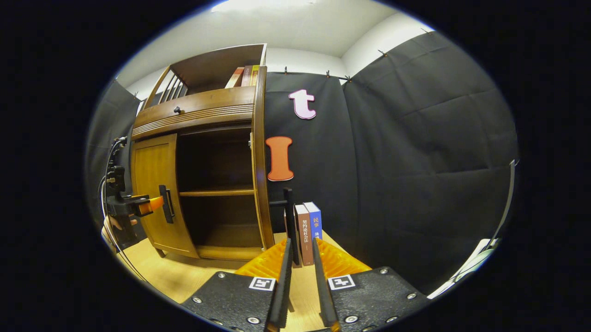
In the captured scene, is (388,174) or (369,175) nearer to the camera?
(388,174)

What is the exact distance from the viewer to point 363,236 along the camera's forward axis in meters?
0.903

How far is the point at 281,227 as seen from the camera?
3.077 feet

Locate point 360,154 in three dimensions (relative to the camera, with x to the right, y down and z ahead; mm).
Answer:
(455, -124, 993)

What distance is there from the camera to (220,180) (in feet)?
2.492

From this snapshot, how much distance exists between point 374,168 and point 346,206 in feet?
1.144

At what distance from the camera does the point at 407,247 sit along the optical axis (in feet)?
1.722

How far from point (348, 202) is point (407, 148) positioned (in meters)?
0.578

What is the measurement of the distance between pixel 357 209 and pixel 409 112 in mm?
807

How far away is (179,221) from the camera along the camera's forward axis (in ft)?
1.154

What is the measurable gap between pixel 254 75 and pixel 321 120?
0.596 metres

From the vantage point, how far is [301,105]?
100.1 centimetres

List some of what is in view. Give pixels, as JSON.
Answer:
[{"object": "counter", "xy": [185, 276]}]

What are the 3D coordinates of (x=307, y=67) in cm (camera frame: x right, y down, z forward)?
(12.2, -140.1, 138.8)

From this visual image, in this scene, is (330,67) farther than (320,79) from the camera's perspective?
Yes

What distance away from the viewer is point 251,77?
1.864ft

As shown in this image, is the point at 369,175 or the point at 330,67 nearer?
the point at 369,175

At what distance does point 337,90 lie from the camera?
1.064 m
